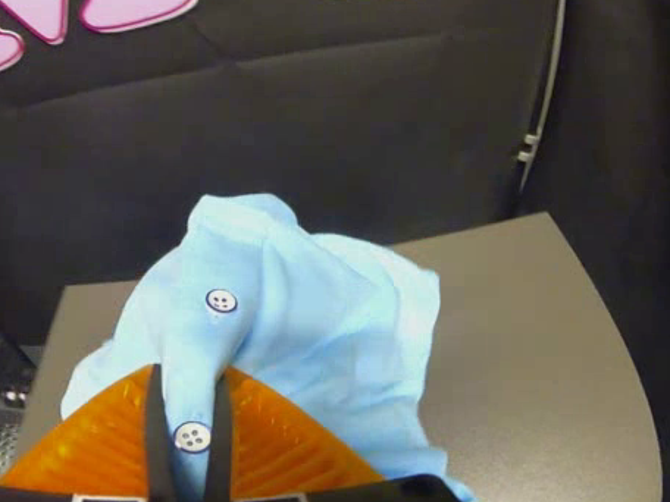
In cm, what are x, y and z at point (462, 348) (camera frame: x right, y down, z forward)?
(7.8, 6.8, 27.9)

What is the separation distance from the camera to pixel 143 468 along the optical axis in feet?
0.276

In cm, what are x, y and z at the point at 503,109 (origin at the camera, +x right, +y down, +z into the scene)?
(29.6, -25.2, 74.7)

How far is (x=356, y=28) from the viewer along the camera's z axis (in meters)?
0.575

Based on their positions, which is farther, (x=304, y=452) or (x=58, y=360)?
(x=58, y=360)

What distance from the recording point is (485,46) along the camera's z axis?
644 mm

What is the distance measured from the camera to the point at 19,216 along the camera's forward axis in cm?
66.1

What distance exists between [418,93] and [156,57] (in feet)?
1.254

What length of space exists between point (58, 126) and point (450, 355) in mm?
599

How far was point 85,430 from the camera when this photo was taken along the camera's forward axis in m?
0.094

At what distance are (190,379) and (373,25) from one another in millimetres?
600

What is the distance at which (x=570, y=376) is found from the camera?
0.258 meters

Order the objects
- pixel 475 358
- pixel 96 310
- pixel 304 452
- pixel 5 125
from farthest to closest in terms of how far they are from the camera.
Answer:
pixel 5 125 → pixel 96 310 → pixel 475 358 → pixel 304 452

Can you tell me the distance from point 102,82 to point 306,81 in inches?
10.99

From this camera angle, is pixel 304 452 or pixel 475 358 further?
pixel 475 358

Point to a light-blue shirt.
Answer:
(307, 311)

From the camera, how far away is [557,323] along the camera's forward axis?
28.3cm

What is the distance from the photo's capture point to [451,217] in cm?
91.8
